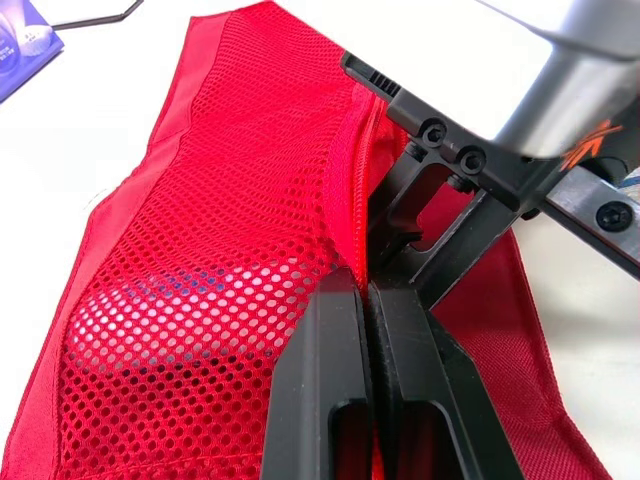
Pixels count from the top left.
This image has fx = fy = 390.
Input: how far away is pixel (77, 463) from the camera in this shot
Output: I'd say 109 mm.
Input: how far away is pixel (437, 412) from the camera in this shot
Output: I'd say 57 mm.
Input: how far away is pixel (625, 265) from the camera in this shot
Output: I'd say 80 mm.
Input: how far away is pixel (56, 78) from the camera in this shot
Output: I'd say 338 mm.
Input: how far away is pixel (128, 402) from the camera in this shot
Output: I'd say 113 mm.
